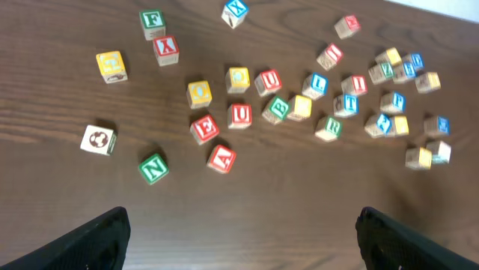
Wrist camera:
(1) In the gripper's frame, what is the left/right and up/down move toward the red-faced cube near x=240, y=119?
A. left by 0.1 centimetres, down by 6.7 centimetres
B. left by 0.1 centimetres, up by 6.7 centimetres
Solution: A
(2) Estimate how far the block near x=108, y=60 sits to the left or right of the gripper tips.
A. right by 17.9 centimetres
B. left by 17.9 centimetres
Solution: B
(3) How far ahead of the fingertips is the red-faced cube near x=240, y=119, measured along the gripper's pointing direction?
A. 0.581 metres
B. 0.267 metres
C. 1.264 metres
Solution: B
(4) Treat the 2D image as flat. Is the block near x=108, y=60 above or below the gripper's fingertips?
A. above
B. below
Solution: A
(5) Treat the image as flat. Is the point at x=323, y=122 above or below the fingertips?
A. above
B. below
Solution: A
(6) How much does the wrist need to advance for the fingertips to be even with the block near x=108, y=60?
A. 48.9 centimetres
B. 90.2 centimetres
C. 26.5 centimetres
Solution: C
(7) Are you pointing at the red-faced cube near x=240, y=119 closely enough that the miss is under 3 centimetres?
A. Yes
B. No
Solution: B
